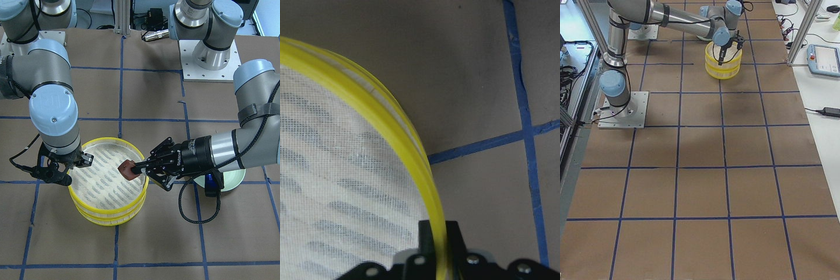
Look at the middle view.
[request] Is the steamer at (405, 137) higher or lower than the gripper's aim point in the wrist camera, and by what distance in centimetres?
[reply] 6.3 up
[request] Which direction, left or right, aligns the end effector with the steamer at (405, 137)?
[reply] left
